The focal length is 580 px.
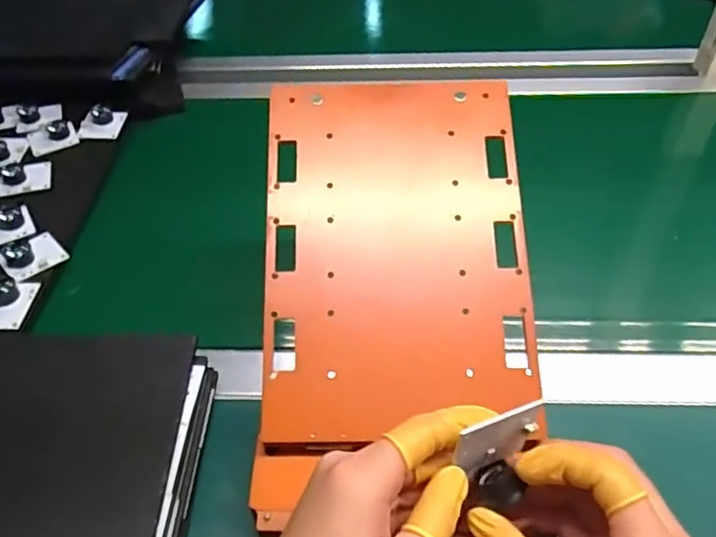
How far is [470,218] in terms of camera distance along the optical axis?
1.199 feet

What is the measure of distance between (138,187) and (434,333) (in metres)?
0.418

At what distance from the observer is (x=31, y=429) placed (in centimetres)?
44.3

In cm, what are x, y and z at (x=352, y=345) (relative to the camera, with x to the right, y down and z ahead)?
(-0.4, 4.5, 34.4)

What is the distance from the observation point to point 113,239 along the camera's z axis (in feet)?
1.893

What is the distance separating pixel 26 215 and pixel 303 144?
0.298 metres

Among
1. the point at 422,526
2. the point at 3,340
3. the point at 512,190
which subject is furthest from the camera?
the point at 3,340

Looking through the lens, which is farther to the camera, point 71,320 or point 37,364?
point 71,320

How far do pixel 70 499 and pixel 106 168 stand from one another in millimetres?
317

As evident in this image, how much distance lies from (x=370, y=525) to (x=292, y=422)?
106 mm

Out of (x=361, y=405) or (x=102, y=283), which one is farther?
(x=102, y=283)

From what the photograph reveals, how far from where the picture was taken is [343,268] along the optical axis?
14.01 inches

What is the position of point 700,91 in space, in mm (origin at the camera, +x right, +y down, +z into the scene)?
(421, -218, 736)

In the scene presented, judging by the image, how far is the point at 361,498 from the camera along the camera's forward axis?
0.769 ft

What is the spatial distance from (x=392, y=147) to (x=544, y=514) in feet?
0.756

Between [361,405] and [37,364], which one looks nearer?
[361,405]

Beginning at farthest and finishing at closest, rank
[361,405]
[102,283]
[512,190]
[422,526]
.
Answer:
[102,283] → [512,190] → [361,405] → [422,526]

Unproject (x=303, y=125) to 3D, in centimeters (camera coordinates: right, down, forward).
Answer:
(-3.6, -9.4, 38.2)

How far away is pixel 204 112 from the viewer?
2.402 feet

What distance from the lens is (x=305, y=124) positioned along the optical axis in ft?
1.254

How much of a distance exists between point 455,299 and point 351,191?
9.4cm

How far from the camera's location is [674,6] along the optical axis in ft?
3.521

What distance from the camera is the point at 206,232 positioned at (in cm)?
71.3
